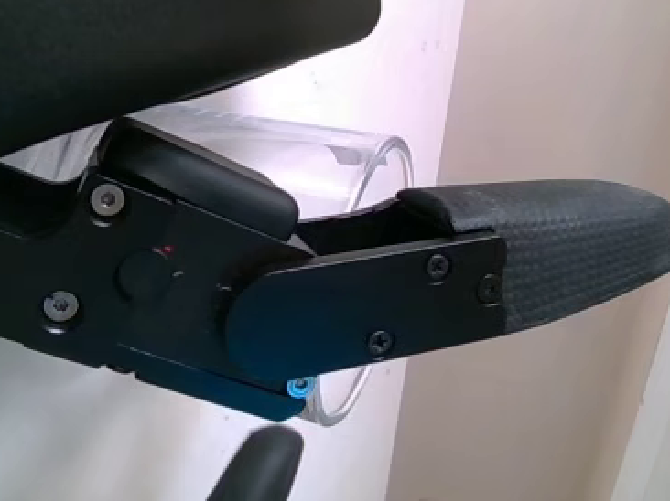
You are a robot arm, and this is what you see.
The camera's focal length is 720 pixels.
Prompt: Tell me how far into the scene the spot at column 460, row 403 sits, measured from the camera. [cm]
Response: 79.8 cm

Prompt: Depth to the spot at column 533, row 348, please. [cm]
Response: 75.8 cm

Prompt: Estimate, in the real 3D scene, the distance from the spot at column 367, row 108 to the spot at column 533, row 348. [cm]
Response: 46.9 cm

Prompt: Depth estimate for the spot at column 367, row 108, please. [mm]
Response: 364 mm

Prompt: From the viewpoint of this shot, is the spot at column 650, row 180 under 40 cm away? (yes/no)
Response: No

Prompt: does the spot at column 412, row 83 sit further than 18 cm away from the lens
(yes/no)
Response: Yes

